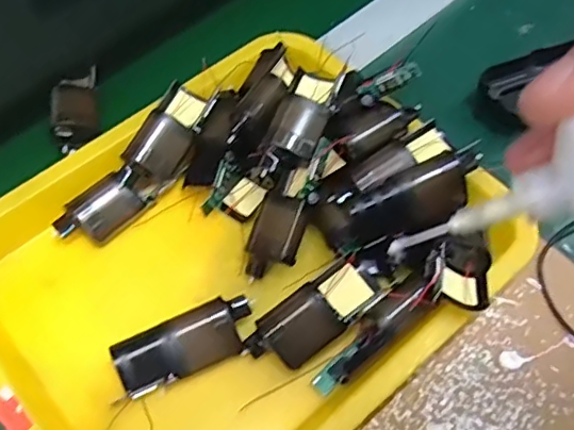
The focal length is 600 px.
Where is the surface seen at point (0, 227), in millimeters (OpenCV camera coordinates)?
(-192, 8, 395)

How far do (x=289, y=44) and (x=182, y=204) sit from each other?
15.8cm

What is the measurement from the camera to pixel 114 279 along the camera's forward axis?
410mm

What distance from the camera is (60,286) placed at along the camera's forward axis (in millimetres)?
403

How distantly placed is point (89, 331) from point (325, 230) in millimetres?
171

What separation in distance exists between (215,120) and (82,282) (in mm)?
148

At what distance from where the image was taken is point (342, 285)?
382mm

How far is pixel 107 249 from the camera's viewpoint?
0.417 m

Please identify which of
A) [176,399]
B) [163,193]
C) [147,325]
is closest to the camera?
[176,399]

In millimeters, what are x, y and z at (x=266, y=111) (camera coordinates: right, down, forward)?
(-14, -70, 410)

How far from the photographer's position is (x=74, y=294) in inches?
15.79

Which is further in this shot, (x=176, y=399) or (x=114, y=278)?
(x=114, y=278)

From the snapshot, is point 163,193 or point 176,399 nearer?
point 176,399

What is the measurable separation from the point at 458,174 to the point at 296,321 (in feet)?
0.448

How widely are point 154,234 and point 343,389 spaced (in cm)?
16.7

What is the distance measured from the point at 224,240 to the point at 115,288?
0.267 feet

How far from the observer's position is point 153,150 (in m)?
0.414

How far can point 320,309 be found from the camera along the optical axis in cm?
36.3

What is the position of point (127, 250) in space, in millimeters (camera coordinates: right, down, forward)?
(-112, 25, 419)

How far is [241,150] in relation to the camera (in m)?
0.435

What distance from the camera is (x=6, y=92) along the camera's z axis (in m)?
0.926

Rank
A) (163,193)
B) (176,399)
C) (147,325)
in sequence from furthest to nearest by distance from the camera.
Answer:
(163,193), (147,325), (176,399)

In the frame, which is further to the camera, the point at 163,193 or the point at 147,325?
the point at 163,193
